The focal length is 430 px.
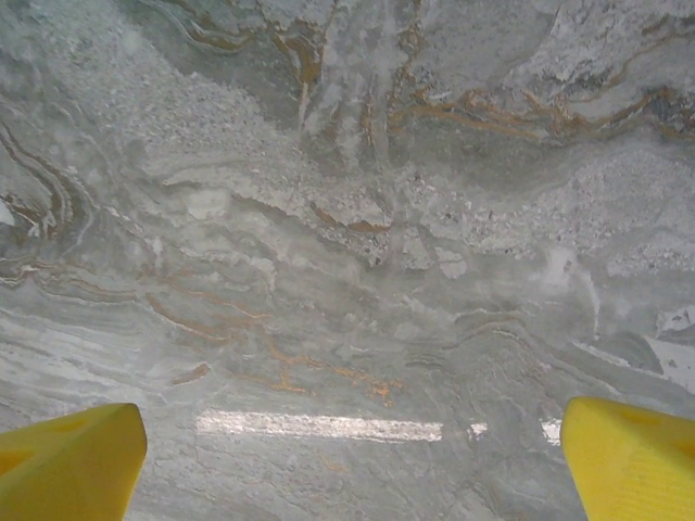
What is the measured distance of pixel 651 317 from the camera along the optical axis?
7.14 inches

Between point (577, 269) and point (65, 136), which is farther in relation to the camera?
point (65, 136)

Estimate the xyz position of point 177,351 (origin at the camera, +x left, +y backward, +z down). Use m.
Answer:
(0.092, -0.227, 0.049)

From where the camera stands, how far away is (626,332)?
18.4 cm

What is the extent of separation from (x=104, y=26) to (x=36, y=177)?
0.091 metres

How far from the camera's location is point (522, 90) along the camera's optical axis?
18.3 centimetres

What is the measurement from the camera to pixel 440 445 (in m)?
0.204

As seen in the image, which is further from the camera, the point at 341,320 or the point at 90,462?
the point at 341,320

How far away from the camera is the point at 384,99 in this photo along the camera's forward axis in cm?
19.5

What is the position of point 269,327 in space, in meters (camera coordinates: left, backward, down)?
(0.040, -0.216, 0.034)

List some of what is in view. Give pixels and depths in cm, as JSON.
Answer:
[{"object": "bare marble table", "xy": [348, 217], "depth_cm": 20.3}]

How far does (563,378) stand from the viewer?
19.1 cm

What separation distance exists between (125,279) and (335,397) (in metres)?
0.130

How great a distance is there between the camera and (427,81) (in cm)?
19.1

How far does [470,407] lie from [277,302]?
0.106 metres

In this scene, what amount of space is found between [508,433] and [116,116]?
0.833 ft

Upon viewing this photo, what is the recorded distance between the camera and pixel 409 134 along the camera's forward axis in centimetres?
19.4
